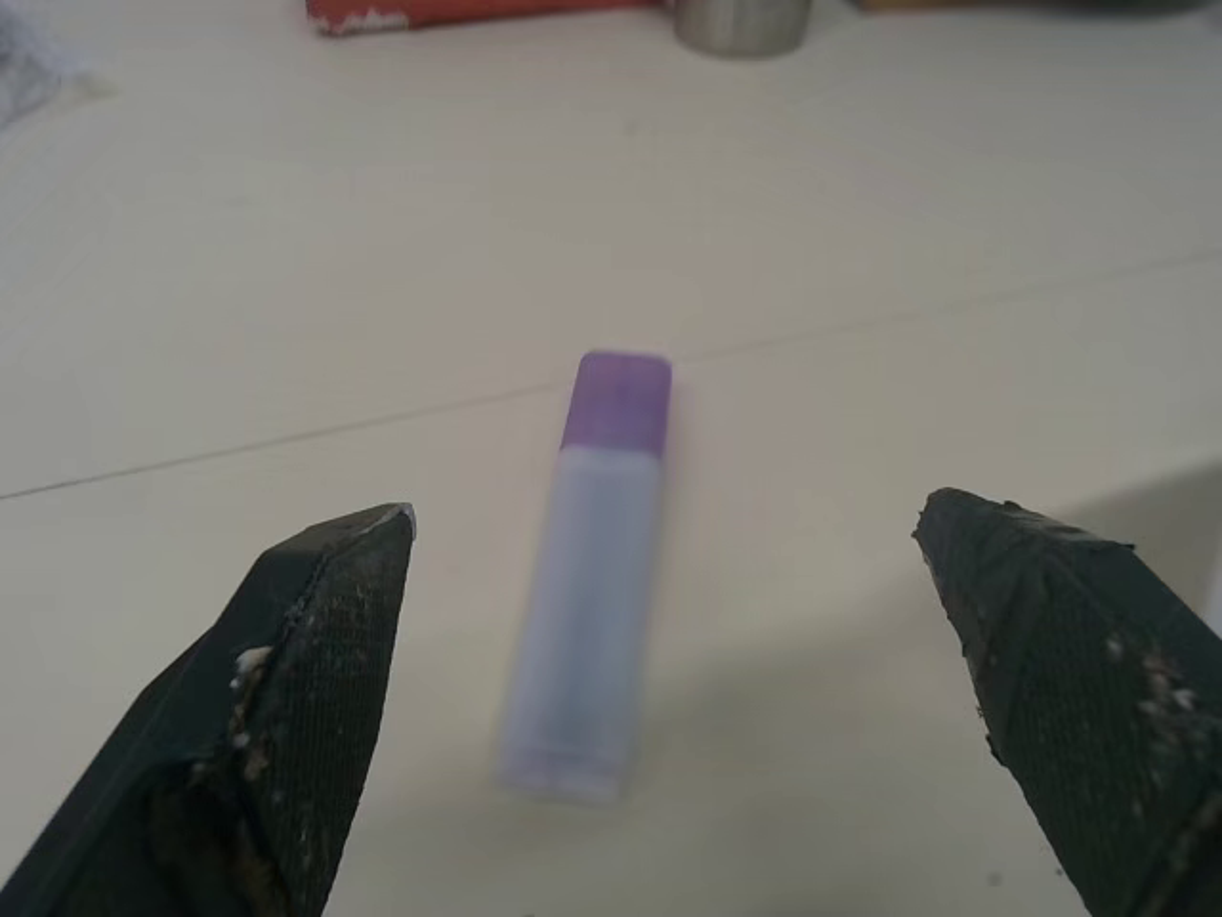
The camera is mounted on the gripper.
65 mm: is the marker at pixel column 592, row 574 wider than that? no
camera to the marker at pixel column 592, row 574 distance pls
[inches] 7.3 in
